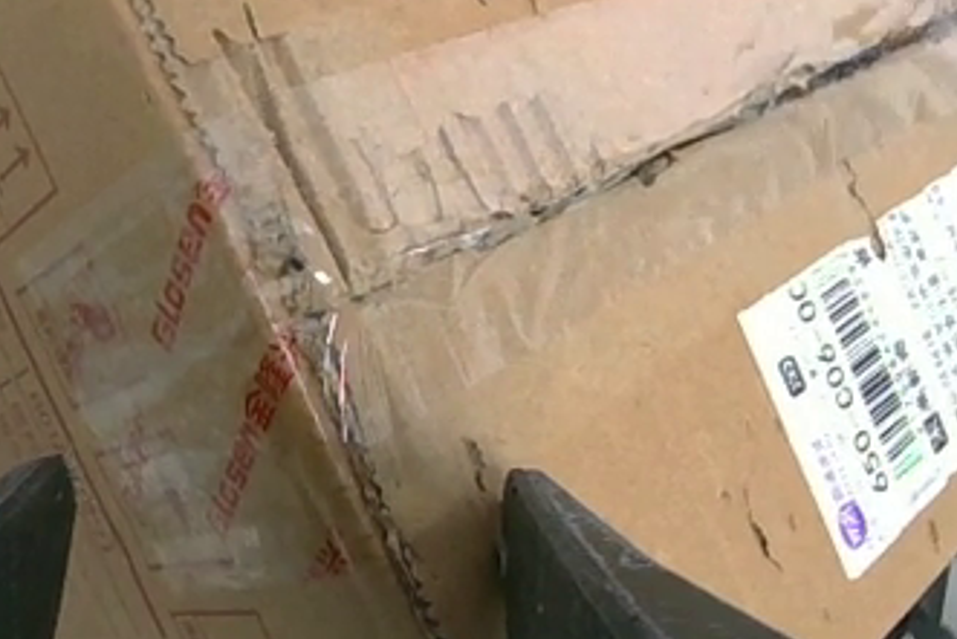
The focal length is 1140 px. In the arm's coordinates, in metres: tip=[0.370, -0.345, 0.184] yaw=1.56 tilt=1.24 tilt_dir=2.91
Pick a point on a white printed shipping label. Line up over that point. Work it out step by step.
White printed shipping label: at (915, 336)
Where the gripper would land: (278, 491)
Gap right in the image ≈ 0.128 m
Gap up in the image ≈ 0.041 m
Image right, in the arm's axes = (cos(yaw), sin(yaw)) = (cos(1.56), sin(1.56)) = (0.011, 1.000)
Image up, in the arm's axes = (-sin(yaw), cos(yaw)) = (-1.000, 0.011)
Move = gap right × image right + gap up × image up = 0.128 × (0.011, 1.000) + 0.041 × (-1.000, 0.011) = (-0.040, 0.128) m
New position = tip + move = (0.370, -0.345) + (-0.040, 0.128) = (0.330, -0.217) m
Distance to move = √((-0.040)² + 0.128²) = 0.134 m
Lined up already (within 0.02 m)? 0.134 ≥ 0.02, so no
